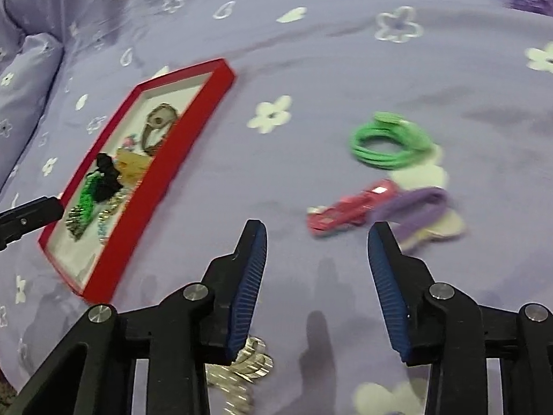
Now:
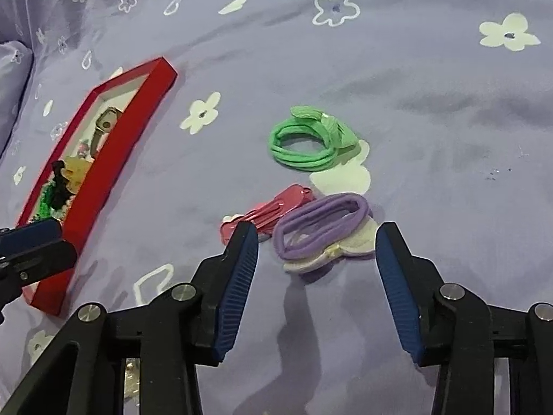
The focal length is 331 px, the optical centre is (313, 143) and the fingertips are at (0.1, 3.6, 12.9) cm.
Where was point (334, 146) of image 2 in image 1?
[414, 148]
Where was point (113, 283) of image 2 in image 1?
[180, 276]
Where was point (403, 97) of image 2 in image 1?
[469, 109]
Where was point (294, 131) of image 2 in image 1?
[376, 133]
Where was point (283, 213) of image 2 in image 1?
[372, 204]
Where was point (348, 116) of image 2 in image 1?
[423, 123]
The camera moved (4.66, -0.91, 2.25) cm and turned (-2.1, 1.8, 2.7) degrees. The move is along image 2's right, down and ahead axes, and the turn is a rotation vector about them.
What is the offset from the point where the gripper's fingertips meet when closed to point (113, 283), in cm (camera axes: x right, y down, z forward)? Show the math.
Same point in image 1: (180, 276)
Lens distortion: too large to triangulate
Depth ≈ 19.5 cm
Right of the camera ≈ -14.7 cm
Down from the camera ≈ 10.3 cm
Offset = (right, down, depth) − fingertips = (-14.7, 10.3, 19.5) − (0.1, 3.6, 12.9) = (-14.8, 6.7, 6.6) cm
If I closed now, would that point be between the fingertips? no
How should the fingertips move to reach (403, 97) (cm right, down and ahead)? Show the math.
Same point in image 1: (469, 109)
Lens distortion: too large to triangulate
Depth ≈ 18.9 cm
Right of the camera ≈ 5.3 cm
Down from the camera ≈ -2.7 cm
Offset = (right, down, depth) − fingertips = (5.3, -2.7, 18.9) − (0.1, 3.6, 12.9) = (5.2, -6.3, 6.0) cm
If I closed now, would that point be between the fingertips? no
